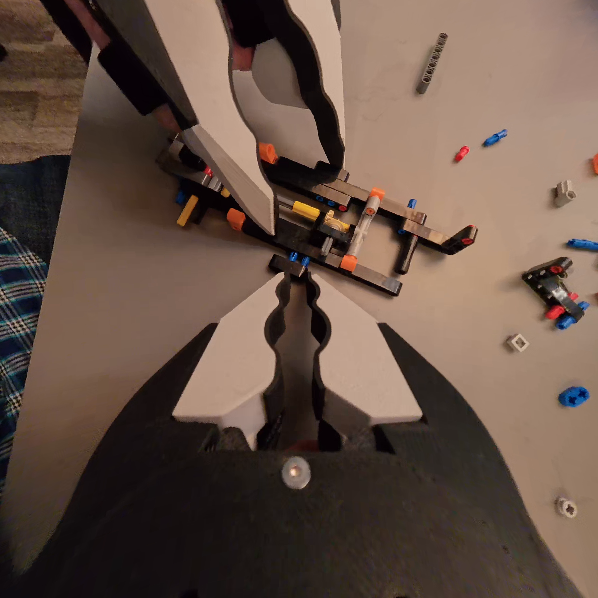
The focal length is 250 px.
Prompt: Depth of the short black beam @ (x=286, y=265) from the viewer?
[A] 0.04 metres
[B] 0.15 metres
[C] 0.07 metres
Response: B

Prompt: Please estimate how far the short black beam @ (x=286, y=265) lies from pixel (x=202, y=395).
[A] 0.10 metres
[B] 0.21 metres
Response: A

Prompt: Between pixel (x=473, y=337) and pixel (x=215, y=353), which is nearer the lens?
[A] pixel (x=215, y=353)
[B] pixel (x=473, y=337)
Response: A

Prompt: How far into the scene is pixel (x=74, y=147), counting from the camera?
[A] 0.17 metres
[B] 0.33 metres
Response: A

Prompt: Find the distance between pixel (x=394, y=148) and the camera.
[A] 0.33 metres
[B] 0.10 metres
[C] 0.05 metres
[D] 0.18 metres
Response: D

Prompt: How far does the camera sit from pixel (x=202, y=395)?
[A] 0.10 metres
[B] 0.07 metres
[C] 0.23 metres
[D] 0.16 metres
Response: B

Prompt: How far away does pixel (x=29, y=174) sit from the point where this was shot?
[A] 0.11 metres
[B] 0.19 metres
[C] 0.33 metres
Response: B

